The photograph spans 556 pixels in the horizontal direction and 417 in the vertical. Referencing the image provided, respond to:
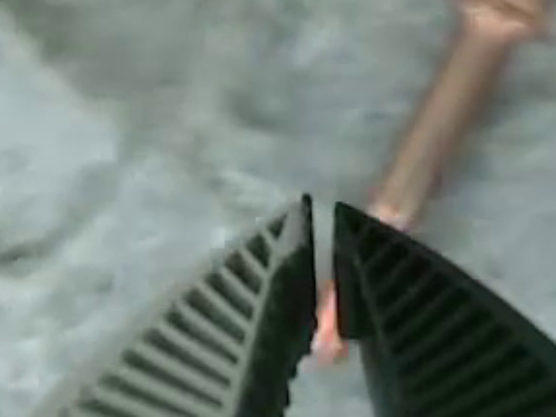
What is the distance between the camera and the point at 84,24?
17.0 centimetres

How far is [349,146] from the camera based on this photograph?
0.556 feet

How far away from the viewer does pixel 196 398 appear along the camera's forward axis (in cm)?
9.2

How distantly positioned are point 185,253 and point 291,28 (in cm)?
4.8

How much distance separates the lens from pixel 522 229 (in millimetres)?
175

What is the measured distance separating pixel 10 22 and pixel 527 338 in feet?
0.40

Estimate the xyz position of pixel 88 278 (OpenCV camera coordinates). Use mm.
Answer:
(-36, 13, 176)

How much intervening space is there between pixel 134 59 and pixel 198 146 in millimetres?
20

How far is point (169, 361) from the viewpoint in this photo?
97mm

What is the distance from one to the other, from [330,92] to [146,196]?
4.0 centimetres

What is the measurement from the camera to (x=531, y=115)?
0.558 ft

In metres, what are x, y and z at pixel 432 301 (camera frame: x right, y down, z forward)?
(0.018, 0.011, 0.103)

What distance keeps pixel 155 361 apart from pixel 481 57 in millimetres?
93

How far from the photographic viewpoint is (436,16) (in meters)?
0.17

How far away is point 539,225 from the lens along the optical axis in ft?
0.57

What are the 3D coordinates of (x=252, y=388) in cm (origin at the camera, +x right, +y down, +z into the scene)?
(-0.2, 1.9, 9.5)

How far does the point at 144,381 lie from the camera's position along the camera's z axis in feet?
0.31

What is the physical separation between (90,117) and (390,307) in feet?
0.28
